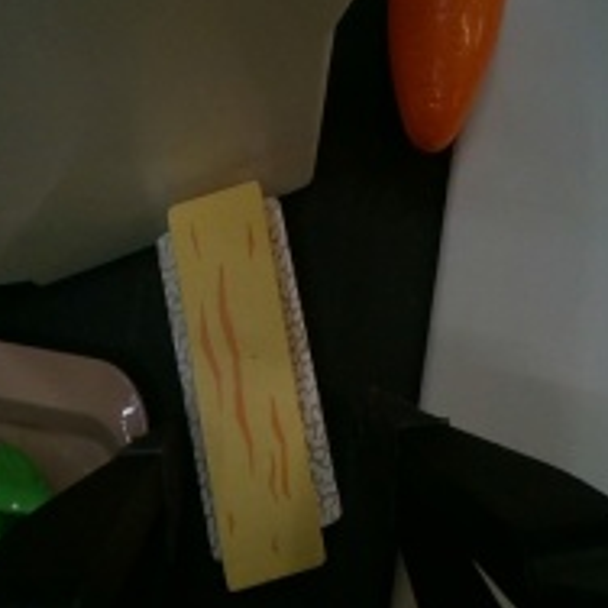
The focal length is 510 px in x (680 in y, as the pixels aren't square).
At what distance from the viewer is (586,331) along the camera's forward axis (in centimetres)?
15.9

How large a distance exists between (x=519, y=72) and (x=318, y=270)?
7.9 centimetres

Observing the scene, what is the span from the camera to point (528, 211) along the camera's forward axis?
0.162m

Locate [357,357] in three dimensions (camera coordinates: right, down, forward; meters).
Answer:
(0.016, 0.012, 0.155)

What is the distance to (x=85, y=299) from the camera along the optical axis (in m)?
0.153

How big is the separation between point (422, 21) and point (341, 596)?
0.409ft

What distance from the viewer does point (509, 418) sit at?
15.4 centimetres

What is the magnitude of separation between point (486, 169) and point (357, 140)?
4.0 cm

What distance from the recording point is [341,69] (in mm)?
165

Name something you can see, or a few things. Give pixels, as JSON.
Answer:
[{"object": "egg sushi", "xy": [253, 380]}, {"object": "white block", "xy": [130, 88]}]

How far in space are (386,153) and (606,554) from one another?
4.28 inches

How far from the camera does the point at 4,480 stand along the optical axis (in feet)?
0.409

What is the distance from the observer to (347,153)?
0.162 m

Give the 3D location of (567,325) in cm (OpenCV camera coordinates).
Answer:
(7.9, 0.5, 15.9)

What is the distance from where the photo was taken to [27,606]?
0.065 m
